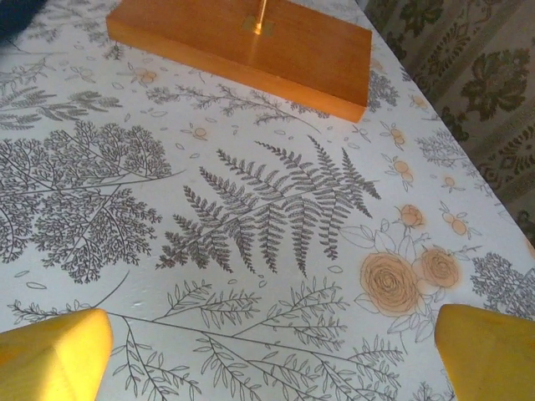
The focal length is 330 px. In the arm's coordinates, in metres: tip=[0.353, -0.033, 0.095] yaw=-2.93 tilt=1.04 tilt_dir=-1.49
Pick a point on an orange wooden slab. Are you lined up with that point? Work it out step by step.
Orange wooden slab: at (252, 43)
Spot straight below the gripper: (237, 362)
Offset right in the picture ≈ -0.001 m
Offset up in the picture ≈ 0.234 m
Picture right, in the arm's axes = (cos(yaw), sin(yaw)) = (cos(-2.93), sin(-2.93)) = (-0.978, -0.210)
Picture up, in the arm's axes = (-sin(yaw), cos(yaw)) = (0.210, -0.978)
Move = offset right · picture right + offset up · picture up = -0.001 · (-0.978, -0.210) + 0.234 · (0.210, -0.978) = (0.050, -0.229) m
Goal = tip + move = (0.353, -0.033) + (0.050, -0.229) = (0.403, -0.262) m
Distance to move = √(0.050² + (-0.229)²) = 0.234 m
Lined up (within 0.02 m)? 0.234 ≥ 0.02, so no
